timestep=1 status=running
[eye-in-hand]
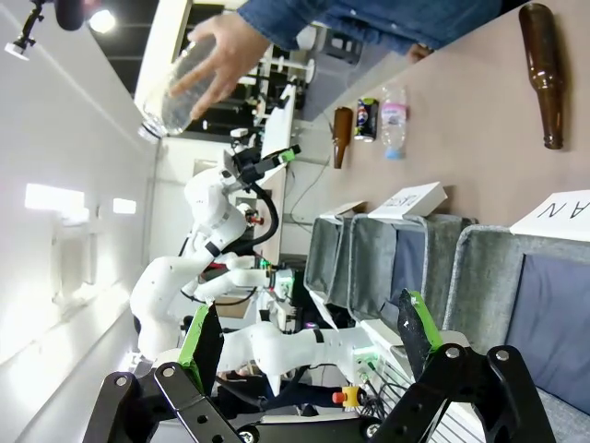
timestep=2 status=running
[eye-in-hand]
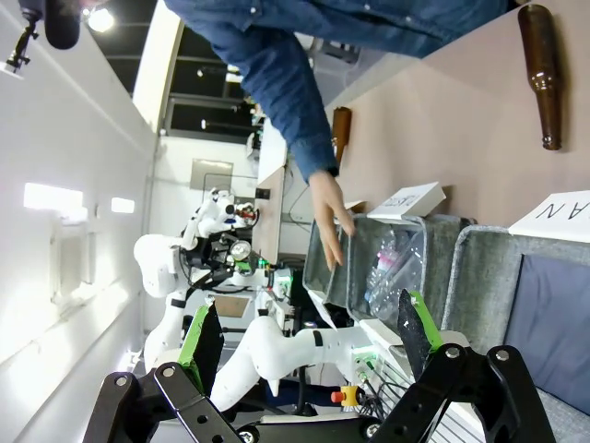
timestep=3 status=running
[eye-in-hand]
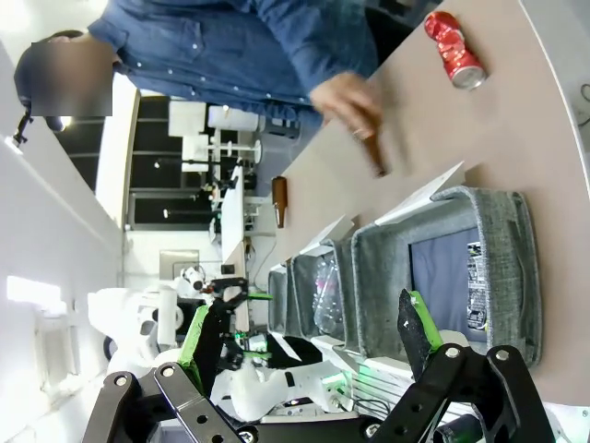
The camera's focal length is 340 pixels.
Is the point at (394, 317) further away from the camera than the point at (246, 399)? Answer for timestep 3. Nope
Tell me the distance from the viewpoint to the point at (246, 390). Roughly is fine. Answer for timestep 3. 94 centimeters
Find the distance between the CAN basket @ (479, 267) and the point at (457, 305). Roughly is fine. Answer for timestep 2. 6 centimeters
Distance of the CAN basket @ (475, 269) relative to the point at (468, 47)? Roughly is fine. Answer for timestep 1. 38 centimeters
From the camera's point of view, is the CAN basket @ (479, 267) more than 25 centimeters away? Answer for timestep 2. Yep
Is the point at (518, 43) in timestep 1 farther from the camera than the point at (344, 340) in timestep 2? Nope
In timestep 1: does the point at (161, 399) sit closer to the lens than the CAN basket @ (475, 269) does Yep
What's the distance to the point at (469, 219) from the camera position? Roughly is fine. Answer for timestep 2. 46 centimeters
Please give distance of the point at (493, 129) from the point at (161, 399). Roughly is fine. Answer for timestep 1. 53 centimeters
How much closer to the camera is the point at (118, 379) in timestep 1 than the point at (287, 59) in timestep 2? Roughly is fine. 47 centimeters
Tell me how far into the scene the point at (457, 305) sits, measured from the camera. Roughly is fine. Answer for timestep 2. 39 centimeters
